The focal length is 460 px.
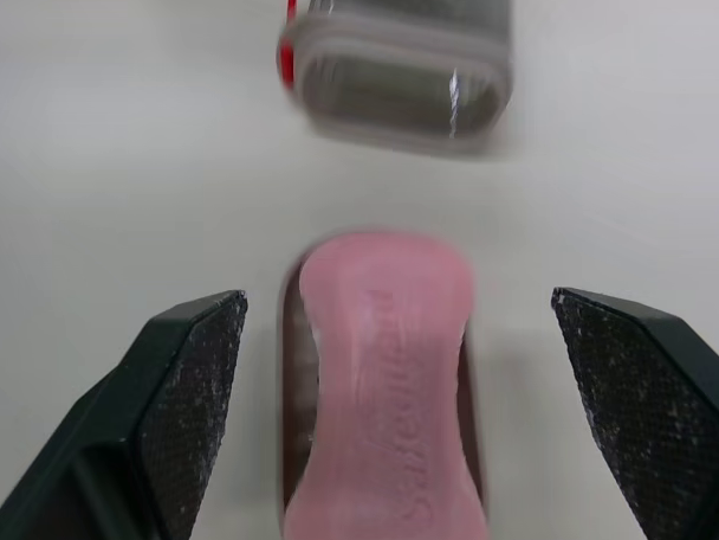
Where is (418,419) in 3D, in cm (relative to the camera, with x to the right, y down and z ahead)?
(1.3, 3.4, 10.5)

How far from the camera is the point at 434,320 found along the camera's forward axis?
114 mm

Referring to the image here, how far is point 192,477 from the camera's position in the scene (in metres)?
0.070

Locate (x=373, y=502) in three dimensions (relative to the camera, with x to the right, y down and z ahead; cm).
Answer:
(0.3, 5.0, 9.8)

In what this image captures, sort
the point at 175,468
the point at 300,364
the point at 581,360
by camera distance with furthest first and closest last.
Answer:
the point at 300,364
the point at 581,360
the point at 175,468

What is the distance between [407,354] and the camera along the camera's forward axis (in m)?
0.110

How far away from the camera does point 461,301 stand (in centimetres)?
12.0

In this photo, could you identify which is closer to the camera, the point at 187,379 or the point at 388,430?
the point at 187,379

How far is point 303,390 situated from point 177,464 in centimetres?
6.3

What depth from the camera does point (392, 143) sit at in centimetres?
16.4

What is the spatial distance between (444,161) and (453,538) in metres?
0.116

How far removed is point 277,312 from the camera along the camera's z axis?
13.7cm

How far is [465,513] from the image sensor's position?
10.0 cm

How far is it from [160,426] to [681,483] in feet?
0.236

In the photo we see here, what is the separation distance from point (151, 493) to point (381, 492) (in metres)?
0.054

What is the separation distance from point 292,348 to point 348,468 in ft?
0.137

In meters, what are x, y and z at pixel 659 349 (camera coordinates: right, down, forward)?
(0.044, 0.012, 0.068)

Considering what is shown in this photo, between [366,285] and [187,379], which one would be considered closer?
[187,379]

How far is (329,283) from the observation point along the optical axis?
0.116 meters

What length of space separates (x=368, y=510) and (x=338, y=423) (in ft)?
0.062

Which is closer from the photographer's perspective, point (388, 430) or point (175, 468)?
point (175, 468)

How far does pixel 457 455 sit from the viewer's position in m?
0.106

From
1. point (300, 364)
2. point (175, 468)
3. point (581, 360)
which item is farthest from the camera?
point (300, 364)
